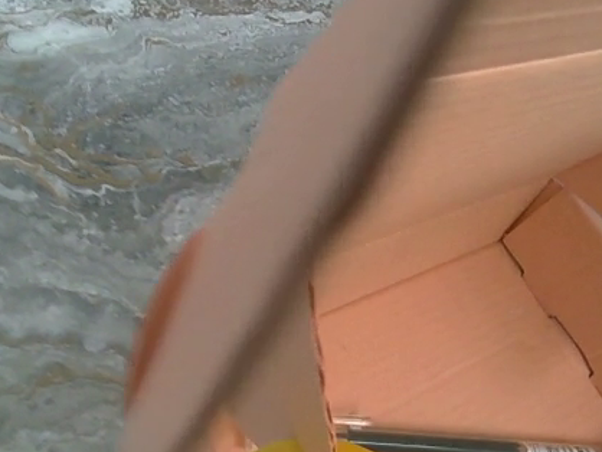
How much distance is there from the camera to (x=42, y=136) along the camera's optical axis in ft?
0.693

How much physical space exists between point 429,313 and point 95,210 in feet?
0.413

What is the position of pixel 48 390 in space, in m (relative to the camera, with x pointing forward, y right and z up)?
(0.166, -0.076, -0.049)

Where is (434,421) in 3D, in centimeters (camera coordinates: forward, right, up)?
(18.7, 4.5, -6.6)

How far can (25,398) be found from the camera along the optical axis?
16.4cm

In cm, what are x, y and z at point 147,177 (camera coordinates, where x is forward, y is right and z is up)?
(21.2, -5.7, 1.8)

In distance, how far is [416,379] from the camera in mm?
193

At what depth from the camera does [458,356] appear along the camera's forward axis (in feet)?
0.660

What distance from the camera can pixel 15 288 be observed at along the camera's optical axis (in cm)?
18.0

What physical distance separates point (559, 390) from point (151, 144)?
0.179 metres

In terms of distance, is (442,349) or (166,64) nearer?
(442,349)

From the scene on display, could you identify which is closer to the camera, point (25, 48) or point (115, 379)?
point (115, 379)

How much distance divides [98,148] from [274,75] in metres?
0.084

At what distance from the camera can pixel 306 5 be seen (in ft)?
0.925

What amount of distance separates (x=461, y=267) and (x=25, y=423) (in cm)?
16.0

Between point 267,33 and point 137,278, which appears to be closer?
point 137,278

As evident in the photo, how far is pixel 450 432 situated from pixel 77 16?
223 millimetres

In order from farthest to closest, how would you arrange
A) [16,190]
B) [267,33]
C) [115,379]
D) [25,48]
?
[267,33]
[25,48]
[16,190]
[115,379]

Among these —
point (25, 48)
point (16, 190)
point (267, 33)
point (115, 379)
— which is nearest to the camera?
point (115, 379)

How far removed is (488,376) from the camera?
200 millimetres

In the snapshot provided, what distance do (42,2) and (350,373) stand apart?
0.201 meters

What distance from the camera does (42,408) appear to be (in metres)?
0.163

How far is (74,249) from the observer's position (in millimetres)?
191
